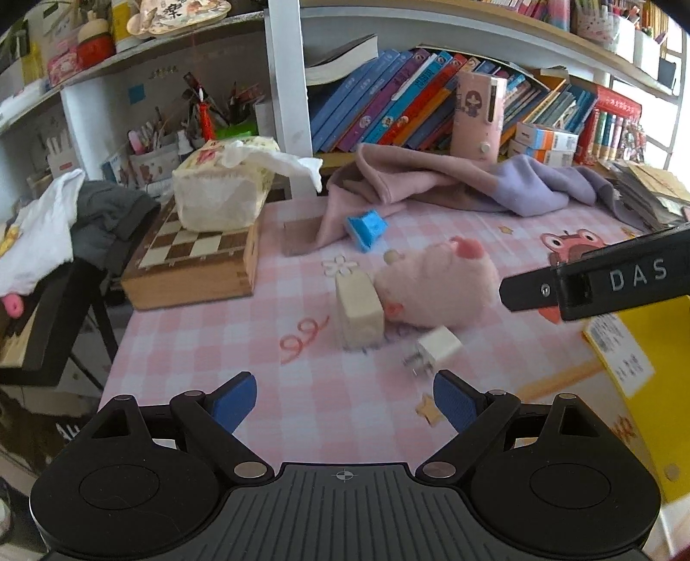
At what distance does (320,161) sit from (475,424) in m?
0.348

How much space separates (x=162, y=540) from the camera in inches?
1.42

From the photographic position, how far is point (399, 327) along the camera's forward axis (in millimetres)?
286

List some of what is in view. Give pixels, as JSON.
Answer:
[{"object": "yellow cardboard box", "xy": [647, 340]}]

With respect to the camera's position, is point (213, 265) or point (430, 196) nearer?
point (213, 265)

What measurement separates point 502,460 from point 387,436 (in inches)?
6.54

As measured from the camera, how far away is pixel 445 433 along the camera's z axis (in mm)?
211

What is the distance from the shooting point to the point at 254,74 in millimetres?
543

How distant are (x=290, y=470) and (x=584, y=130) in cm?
82.7

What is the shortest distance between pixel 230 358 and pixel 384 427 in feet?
0.467

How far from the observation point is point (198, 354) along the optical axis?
0.884ft

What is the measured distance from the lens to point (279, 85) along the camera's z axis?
35.9 cm

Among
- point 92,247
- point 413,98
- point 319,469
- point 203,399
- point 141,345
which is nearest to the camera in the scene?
point 319,469

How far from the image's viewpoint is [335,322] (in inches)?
11.58

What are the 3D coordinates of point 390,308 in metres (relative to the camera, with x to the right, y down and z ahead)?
(0.036, 0.009, 0.266)

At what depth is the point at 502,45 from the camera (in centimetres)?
49.7

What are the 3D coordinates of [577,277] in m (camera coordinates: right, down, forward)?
(0.074, -0.007, 0.085)

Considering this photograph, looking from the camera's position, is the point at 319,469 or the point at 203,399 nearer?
the point at 319,469
